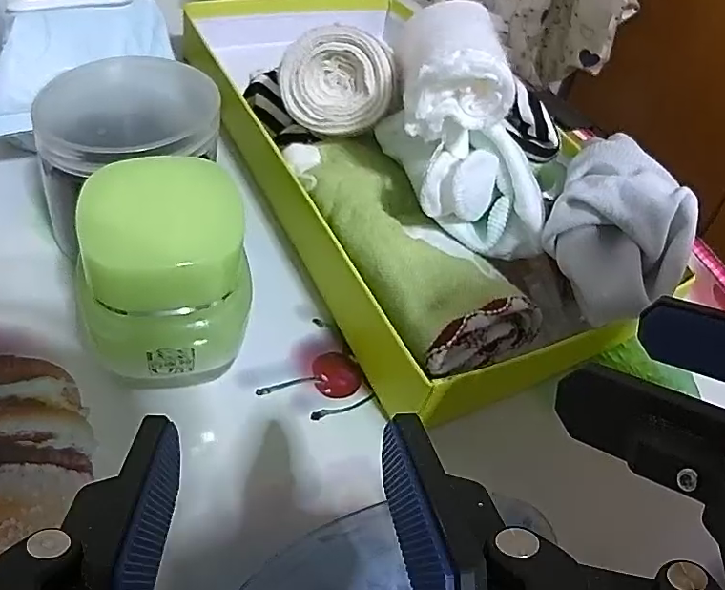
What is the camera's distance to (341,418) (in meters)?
0.193

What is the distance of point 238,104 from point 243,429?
148mm

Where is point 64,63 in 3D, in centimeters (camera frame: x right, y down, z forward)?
(-12.9, -10.3, 22.1)

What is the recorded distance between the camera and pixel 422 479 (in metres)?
0.093

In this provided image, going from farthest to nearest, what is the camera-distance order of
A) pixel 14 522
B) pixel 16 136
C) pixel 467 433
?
1. pixel 16 136
2. pixel 467 433
3. pixel 14 522

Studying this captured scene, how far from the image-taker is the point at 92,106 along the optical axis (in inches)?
7.24

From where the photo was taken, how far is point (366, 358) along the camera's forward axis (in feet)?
0.647

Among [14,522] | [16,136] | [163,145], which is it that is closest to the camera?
[14,522]

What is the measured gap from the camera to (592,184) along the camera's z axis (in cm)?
19.4

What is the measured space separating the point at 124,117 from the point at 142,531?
0.148 meters

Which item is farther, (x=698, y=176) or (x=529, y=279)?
(x=698, y=176)

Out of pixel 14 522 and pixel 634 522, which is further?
pixel 634 522

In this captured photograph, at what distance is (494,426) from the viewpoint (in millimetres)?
201

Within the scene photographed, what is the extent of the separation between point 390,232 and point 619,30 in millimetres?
961

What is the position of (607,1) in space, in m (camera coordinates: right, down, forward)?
(0.418, -0.469, 0.820)

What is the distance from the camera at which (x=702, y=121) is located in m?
0.849

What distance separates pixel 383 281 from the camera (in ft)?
0.622

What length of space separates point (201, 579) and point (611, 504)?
0.141 meters

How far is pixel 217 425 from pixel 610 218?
0.489 ft

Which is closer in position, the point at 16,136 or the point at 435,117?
the point at 435,117

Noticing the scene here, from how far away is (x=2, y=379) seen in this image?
170 millimetres

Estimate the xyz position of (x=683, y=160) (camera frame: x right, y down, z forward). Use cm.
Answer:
(57.1, -22.5, 90.5)

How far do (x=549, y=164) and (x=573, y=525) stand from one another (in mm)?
145
